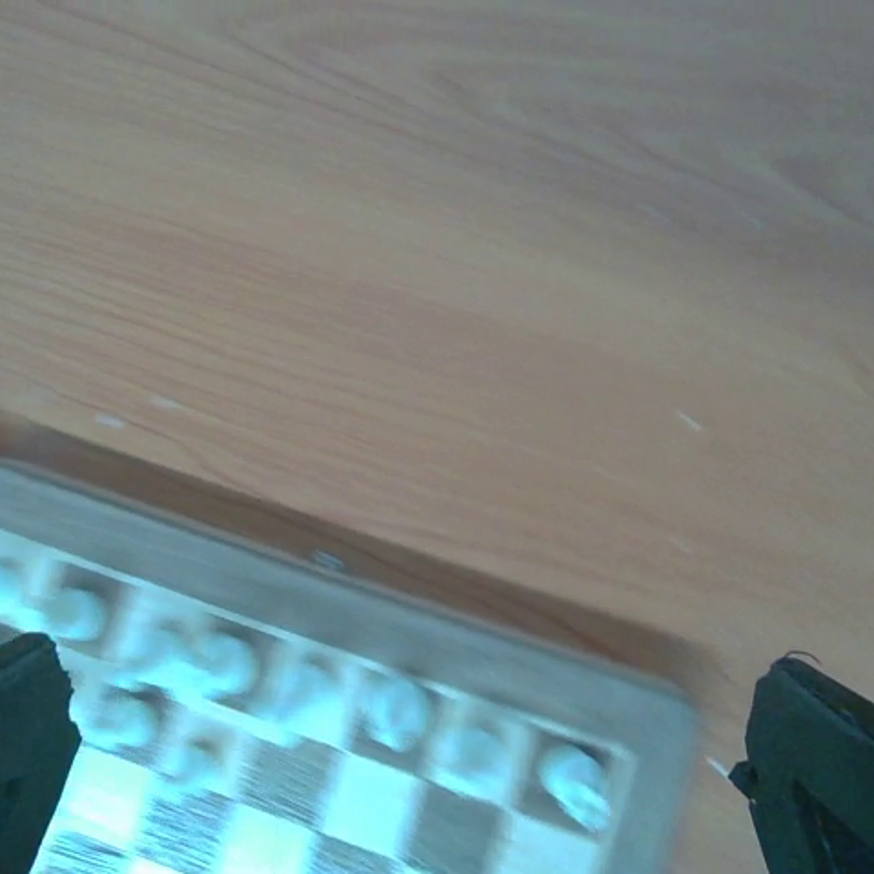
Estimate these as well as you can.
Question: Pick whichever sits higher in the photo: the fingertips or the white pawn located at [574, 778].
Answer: The fingertips are higher in the photo.

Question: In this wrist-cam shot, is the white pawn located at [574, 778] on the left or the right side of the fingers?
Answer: With respect to the fingers, the white pawn located at [574, 778] is located on the right.

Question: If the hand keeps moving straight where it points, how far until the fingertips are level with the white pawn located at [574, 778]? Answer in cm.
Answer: The approach-axis offset between the TCP and the white pawn located at [574, 778] is 9.6 centimetres.

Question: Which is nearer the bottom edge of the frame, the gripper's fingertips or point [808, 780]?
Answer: Point [808, 780] is nearer the bottom of the frame than the gripper's fingertips.

